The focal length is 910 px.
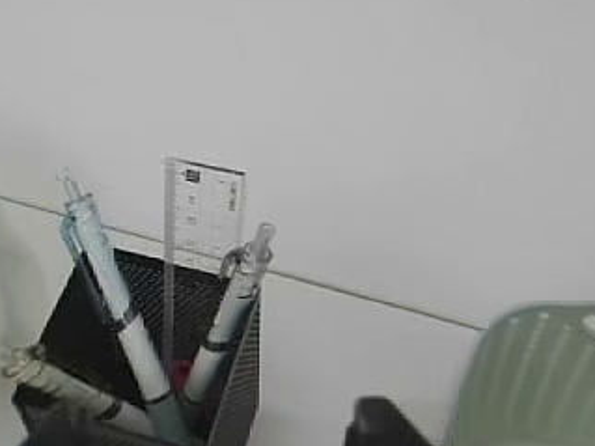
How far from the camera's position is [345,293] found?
18.73 inches

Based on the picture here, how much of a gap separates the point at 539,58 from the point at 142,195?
0.838 ft

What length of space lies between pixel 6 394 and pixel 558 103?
350 mm

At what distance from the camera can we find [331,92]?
554mm

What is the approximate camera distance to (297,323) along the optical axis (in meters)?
0.461

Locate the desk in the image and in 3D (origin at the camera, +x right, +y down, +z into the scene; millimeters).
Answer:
(370,299), at (37, 39, 475)

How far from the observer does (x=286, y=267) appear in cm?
48.2

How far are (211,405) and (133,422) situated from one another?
0.121ft

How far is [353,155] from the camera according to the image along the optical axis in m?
0.527

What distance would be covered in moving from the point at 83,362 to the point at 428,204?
220 millimetres

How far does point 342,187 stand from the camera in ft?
1.685

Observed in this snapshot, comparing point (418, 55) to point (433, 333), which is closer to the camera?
point (433, 333)

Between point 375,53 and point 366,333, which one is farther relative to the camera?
point 375,53

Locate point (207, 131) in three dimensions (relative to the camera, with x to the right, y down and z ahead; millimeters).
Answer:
(-53, -54, 534)

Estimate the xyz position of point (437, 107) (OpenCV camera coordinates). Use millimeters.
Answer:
(82, -68, 549)

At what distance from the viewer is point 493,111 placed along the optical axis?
1.798 ft

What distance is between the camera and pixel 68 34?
575 mm
